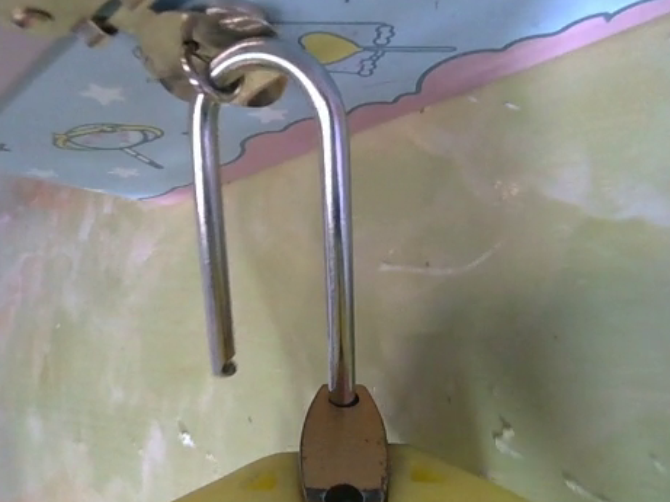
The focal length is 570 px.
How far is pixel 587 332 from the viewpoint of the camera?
0.08 metres

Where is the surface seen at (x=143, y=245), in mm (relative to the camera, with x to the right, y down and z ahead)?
(-58, -2, 170)

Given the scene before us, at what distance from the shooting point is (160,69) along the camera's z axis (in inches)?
3.00

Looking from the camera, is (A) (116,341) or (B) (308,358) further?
(A) (116,341)

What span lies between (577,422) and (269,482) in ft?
0.15

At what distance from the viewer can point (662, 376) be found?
77 mm

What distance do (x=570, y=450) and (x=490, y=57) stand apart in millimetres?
63

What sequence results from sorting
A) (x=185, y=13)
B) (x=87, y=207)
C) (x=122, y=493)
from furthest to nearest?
(x=87, y=207), (x=122, y=493), (x=185, y=13)

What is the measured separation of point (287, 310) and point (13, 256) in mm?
169

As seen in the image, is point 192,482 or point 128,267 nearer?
point 192,482

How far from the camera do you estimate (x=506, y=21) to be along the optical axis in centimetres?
8.0

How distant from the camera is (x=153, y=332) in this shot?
0.528ft

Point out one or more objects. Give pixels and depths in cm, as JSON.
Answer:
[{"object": "padlock", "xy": [345, 470], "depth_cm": 7.6}, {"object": "silvery shackle", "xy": [333, 201], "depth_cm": 8.1}]

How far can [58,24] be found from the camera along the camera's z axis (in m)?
0.07

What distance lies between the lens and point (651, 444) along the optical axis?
77 millimetres

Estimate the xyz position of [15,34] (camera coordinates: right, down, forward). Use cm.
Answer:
(-4.1, -2.7, 7.1)

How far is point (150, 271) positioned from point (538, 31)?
0.12 m

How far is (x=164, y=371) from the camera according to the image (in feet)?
0.51
